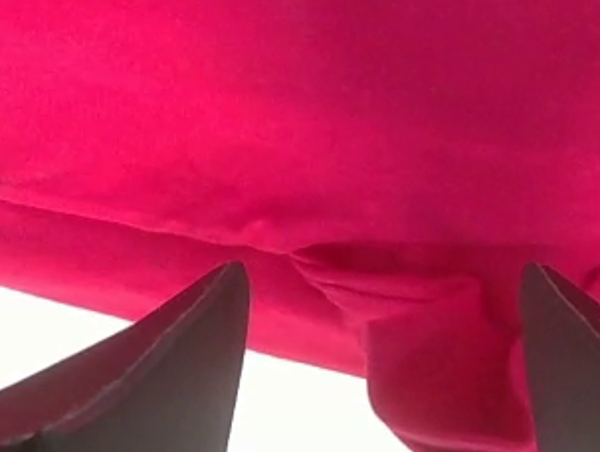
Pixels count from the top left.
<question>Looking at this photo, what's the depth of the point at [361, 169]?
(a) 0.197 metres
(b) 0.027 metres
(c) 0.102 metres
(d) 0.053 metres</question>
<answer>a</answer>
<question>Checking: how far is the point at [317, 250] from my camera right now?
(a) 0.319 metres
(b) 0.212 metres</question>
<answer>b</answer>
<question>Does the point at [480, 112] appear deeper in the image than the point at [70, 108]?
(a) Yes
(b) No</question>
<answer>b</answer>
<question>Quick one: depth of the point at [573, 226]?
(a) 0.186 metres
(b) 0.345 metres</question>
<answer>a</answer>
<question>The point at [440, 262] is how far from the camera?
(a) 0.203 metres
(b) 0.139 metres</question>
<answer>a</answer>
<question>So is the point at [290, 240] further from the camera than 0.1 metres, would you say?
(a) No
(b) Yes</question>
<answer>b</answer>
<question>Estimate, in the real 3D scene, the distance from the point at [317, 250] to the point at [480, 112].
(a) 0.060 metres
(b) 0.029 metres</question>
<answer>a</answer>
